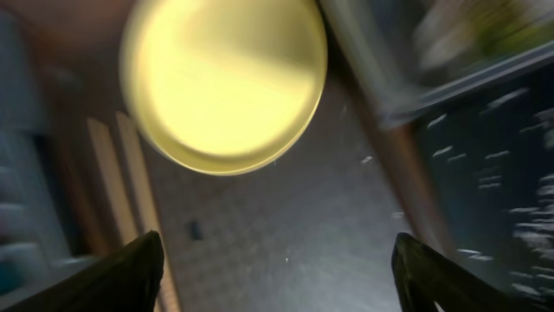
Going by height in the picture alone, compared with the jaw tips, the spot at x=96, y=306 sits lower.
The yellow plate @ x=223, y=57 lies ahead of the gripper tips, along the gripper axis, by 8 in.
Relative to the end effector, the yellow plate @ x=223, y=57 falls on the left.
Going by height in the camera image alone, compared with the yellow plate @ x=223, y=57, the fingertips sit lower.
